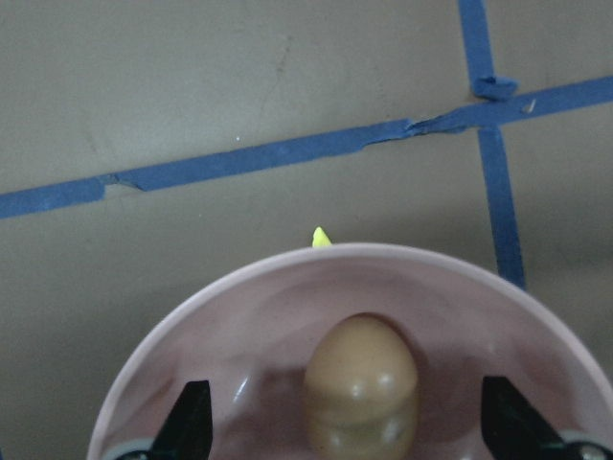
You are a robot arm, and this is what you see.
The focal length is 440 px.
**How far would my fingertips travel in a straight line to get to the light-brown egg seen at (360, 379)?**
about 1.0 cm

